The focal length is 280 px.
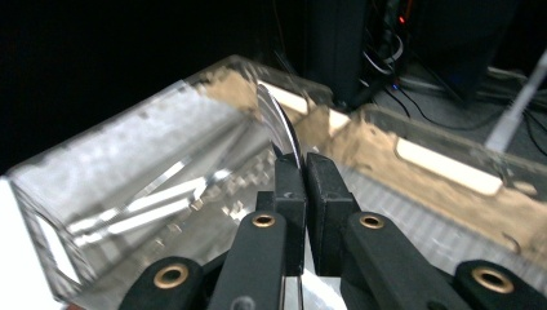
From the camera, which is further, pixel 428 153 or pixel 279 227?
pixel 428 153

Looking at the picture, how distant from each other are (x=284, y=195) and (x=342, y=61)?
131.1 centimetres

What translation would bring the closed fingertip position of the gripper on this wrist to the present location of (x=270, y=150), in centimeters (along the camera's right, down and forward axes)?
(-1.1, -1.3, 12.3)

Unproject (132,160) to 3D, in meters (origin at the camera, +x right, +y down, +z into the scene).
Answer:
(-0.158, 0.005, 0.313)

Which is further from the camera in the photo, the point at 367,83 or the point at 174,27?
the point at 367,83

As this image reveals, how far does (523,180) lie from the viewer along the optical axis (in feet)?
0.648

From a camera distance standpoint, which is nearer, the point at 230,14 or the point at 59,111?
the point at 59,111

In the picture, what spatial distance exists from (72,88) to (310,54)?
1.028 m

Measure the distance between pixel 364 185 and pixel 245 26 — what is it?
1.135 meters

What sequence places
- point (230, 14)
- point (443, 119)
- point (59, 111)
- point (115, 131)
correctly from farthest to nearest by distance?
point (443, 119)
point (230, 14)
point (59, 111)
point (115, 131)

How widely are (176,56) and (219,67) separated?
25.29 inches

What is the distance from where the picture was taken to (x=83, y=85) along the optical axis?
564 millimetres

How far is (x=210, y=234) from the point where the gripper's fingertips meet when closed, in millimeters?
140

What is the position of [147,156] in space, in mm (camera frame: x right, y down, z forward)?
(-145, 1, 325)

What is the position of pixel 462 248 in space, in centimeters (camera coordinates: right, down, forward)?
(15.4, 7.5, 22.5)

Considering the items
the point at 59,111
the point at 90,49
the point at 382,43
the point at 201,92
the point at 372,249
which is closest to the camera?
the point at 372,249

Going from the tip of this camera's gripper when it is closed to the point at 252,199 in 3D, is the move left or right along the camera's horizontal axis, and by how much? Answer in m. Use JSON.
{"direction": "left", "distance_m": 0.027}

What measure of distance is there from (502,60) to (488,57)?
57.5 centimetres

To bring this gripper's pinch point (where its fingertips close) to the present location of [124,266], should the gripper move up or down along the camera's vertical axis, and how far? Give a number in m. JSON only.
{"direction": "down", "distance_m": 0.060}

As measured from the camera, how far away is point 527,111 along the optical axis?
51.28 inches

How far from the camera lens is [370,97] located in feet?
4.838

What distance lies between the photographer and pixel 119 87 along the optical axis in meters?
0.666

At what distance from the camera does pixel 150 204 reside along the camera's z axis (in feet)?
0.944

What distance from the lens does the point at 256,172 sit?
234 millimetres

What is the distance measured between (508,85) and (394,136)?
167.1 centimetres

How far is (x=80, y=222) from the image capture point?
27.9cm

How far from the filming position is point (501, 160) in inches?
7.93
